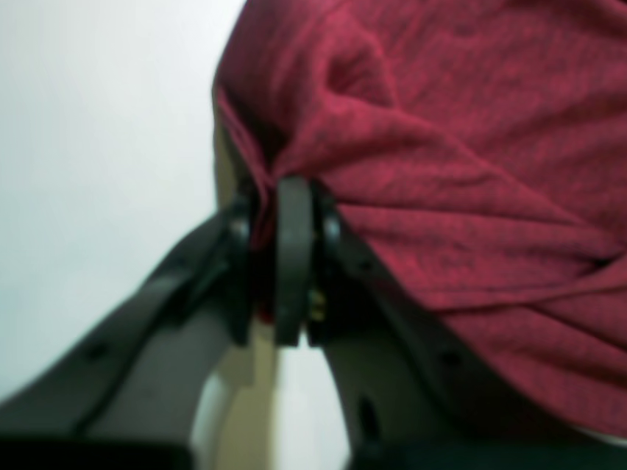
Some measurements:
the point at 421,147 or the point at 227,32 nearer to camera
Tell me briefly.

Going with the point at 227,32.

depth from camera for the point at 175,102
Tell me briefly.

109 millimetres.

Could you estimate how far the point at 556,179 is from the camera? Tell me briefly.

About 156 millimetres from the camera.

